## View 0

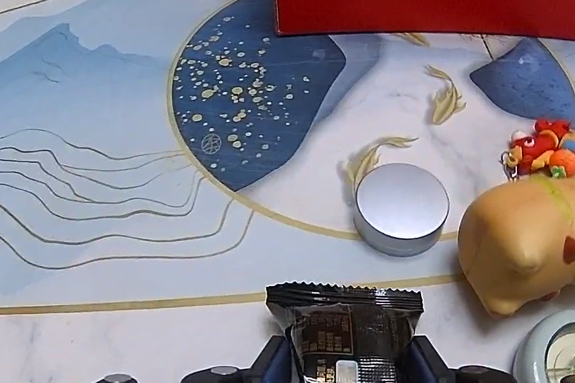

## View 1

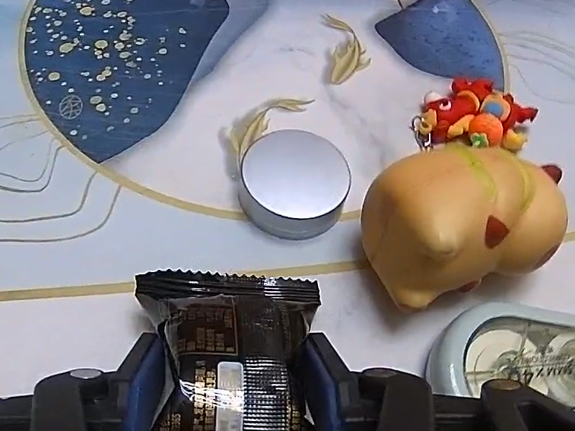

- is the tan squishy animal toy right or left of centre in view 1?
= right
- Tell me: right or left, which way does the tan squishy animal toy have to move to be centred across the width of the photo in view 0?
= left
